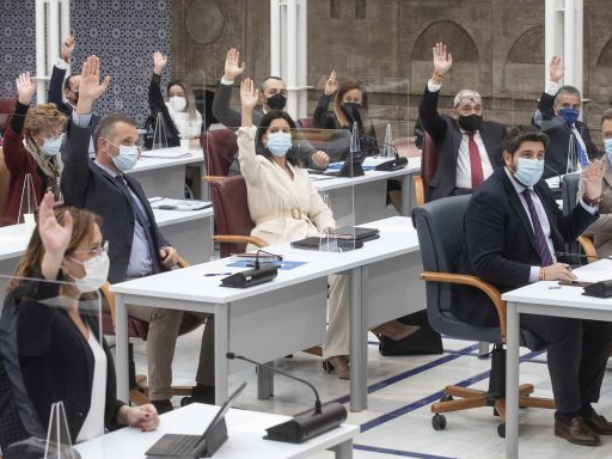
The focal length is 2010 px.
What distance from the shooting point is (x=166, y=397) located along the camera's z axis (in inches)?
374

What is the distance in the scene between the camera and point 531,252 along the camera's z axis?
940 centimetres

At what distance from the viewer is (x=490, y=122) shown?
13.7 m

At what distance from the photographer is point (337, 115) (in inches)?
640

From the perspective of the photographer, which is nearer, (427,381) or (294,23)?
(427,381)

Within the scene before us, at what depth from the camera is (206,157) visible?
1440cm

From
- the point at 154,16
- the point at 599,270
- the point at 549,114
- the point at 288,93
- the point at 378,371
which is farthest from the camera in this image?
the point at 154,16

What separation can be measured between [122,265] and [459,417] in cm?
180

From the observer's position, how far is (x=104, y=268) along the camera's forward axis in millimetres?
6970

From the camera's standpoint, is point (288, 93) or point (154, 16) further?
point (154, 16)

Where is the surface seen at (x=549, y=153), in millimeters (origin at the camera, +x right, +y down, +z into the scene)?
(1740, -543, 14342)

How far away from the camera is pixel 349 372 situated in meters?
10.4

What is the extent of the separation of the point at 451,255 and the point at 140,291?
162 cm

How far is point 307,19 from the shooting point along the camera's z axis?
76.6 ft

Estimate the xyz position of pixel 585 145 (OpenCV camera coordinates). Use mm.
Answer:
(2035, -614, 14613)

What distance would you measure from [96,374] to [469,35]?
16510mm

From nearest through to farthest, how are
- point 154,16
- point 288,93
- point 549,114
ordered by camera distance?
point 549,114, point 288,93, point 154,16

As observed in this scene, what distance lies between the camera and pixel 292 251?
33.3ft

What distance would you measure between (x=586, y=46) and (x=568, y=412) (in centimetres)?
1193

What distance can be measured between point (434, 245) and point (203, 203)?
287 cm

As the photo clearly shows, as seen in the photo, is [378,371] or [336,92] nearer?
[378,371]

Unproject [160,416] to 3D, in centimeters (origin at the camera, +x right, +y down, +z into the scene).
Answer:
(-46, 59, 637)

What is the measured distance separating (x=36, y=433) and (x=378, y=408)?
491 centimetres
